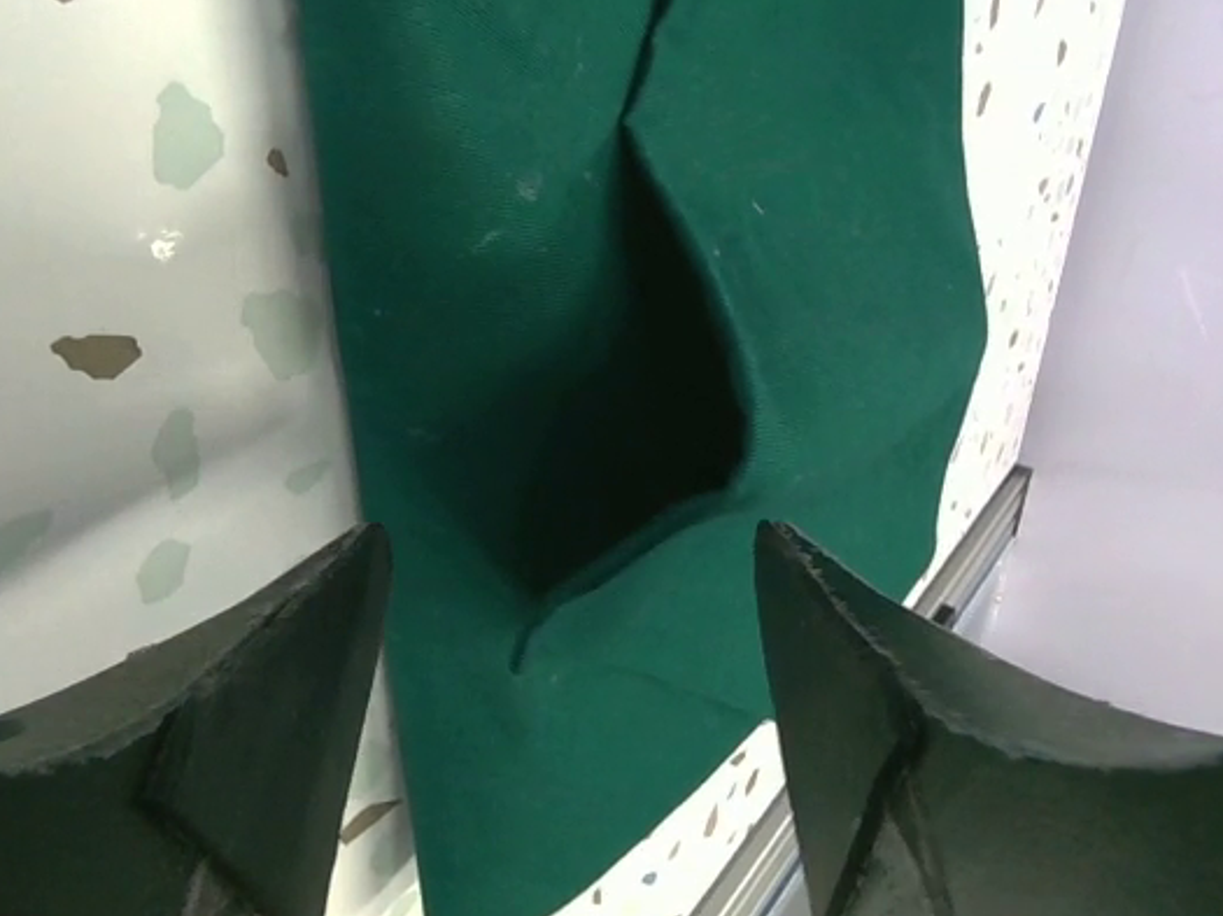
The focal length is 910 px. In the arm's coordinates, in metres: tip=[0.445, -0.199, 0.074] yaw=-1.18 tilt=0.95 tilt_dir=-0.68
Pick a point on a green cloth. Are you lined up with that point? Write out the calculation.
Green cloth: pixel (632, 59)
Going straight down, the gripper lands at: (407, 449)
Gap right in the picture ≈ 0.068 m
Gap up in the picture ≈ 0.065 m
Picture right, in the arm's axes = (cos(yaw), sin(yaw)) = (cos(-1.18), sin(-1.18)) = (0.381, -0.925)
Picture up, in the arm's axes = (-sin(yaw), cos(yaw)) = (0.925, 0.381)
Move = gap right × picture right + gap up × picture up = 0.068 × (0.381, -0.925) + 0.065 × (0.925, 0.381) = (0.086, -0.038) m
New position = tip + move = (0.445, -0.199) + (0.086, -0.038) = (0.531, -0.237) m
Distance to move = √(0.086² + (-0.038)²) = 0.094 m
Lined up (within 0.02 m)? 0.094 ≥ 0.02, so no
